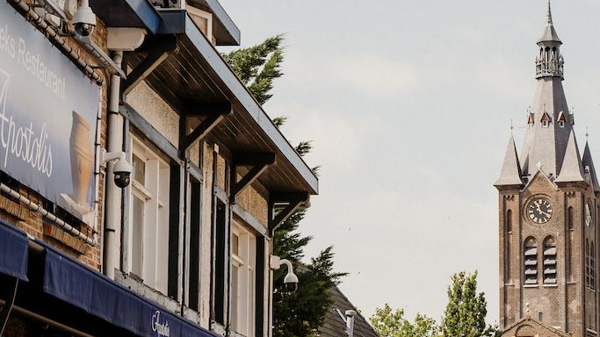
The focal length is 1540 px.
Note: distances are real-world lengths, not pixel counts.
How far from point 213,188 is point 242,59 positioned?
11562 mm

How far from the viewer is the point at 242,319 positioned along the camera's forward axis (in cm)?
2449

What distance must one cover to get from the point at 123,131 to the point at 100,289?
21.8 feet

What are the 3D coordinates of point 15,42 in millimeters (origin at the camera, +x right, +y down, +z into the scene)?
(-2526, -1117, 13961)

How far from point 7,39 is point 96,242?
321 cm

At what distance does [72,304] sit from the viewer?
1023 centimetres

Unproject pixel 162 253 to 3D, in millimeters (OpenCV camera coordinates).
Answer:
(-1696, 1053, 19247)

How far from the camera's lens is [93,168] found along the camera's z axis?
1606 cm

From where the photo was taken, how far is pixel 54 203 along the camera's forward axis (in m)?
14.9

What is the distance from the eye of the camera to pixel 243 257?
80.5ft

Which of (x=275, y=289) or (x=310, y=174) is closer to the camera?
(x=310, y=174)

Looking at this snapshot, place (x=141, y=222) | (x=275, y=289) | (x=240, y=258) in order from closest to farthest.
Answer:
(x=141, y=222), (x=240, y=258), (x=275, y=289)

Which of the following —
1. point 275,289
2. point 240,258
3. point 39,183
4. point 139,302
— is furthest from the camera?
point 275,289

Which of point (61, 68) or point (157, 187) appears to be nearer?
point (61, 68)

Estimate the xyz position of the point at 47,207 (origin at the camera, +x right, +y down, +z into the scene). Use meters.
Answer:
(-2.41, 0.38, 14.92)

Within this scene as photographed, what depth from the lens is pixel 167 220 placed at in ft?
63.7

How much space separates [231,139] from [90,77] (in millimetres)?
6415

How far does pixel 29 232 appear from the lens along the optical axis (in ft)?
46.9

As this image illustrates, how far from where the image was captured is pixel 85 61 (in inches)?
631

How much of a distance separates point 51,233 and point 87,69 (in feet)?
6.45

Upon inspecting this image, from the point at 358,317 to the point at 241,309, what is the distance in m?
20.9

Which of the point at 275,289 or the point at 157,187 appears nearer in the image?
the point at 157,187

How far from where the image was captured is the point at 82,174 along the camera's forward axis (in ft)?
51.5
